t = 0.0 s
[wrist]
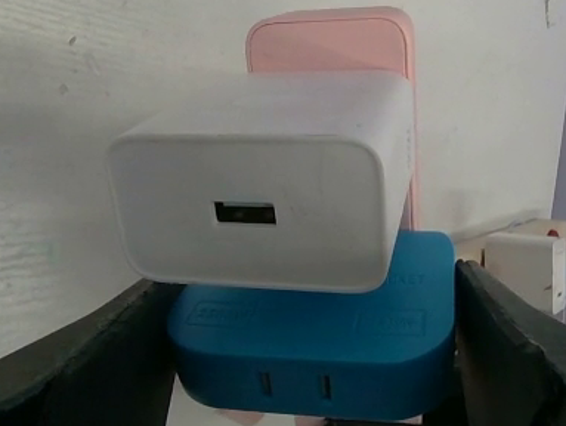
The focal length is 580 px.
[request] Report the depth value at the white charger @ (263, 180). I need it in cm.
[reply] 10.0
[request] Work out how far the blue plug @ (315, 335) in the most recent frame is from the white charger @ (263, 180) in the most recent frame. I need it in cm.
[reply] 3.7
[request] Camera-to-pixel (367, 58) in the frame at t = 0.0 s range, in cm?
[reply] 15.1
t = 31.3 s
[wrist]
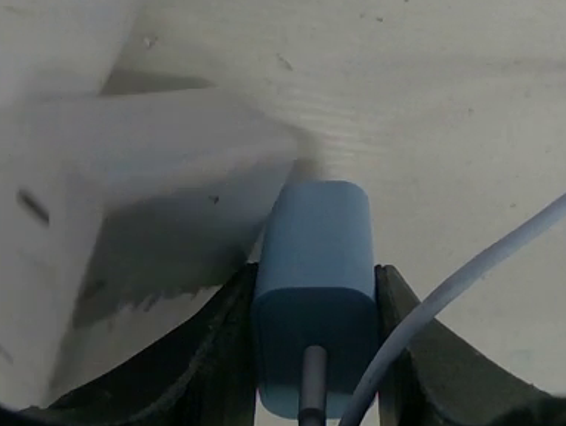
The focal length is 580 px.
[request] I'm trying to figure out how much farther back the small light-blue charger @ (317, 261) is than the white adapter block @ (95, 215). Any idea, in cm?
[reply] 2.8
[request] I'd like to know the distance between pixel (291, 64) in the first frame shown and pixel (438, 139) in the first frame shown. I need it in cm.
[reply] 29.1
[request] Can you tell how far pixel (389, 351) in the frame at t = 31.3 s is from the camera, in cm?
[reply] 9.2
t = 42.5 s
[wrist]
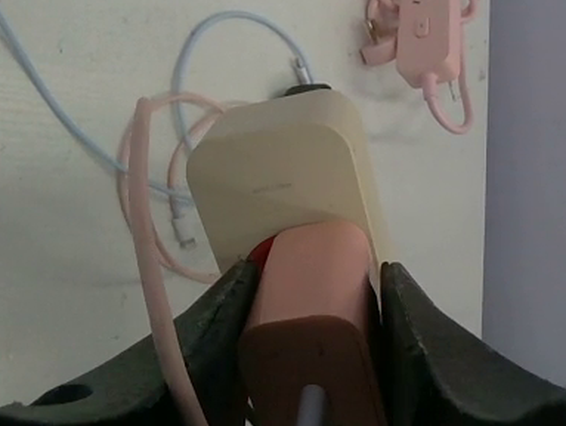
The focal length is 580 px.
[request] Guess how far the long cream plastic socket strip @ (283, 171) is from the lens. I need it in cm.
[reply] 14.3
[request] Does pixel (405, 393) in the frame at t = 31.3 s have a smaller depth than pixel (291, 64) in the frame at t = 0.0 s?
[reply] yep
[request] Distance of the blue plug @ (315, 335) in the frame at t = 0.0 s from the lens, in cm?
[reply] 11.9
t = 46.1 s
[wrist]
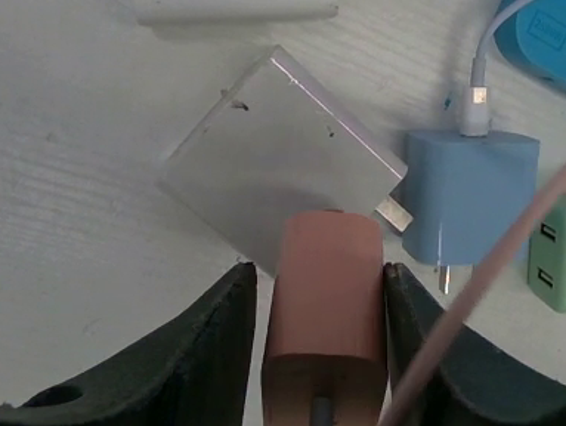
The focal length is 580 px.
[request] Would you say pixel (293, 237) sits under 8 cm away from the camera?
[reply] nope
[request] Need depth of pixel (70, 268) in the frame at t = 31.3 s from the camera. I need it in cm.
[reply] 9.8
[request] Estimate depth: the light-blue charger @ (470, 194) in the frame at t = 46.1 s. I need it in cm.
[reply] 18.0
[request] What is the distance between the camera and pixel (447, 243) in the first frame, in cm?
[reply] 14.2
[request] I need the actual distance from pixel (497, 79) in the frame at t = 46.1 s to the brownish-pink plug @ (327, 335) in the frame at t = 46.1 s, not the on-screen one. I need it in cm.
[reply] 12.6
